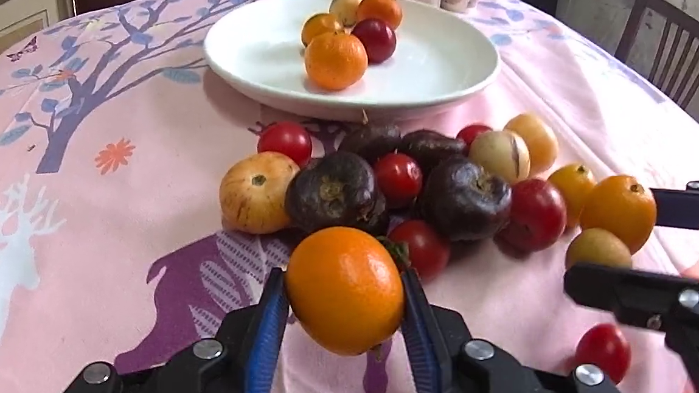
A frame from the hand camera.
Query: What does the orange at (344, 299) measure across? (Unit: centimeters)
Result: Edge to edge, the orange at (344, 299) spans 3 cm.
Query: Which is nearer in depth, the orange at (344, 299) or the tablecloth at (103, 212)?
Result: Looking at the orange at (344, 299) and the tablecloth at (103, 212), what sits nearer the lens is the orange.
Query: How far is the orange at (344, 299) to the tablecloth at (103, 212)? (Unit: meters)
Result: The segment joining the orange at (344, 299) and the tablecloth at (103, 212) has a length of 0.17 m.
